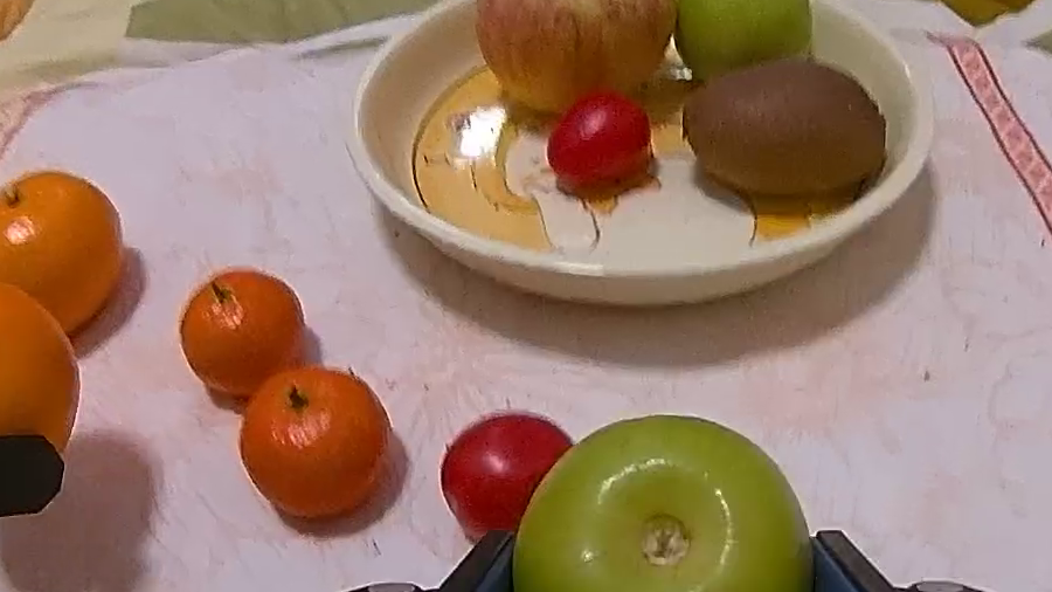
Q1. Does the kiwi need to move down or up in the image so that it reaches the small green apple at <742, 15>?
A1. up

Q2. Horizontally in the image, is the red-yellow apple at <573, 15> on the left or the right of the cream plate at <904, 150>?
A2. left

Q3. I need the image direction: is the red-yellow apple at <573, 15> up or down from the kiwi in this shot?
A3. up

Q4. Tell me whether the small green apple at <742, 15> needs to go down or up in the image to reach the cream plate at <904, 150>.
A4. down

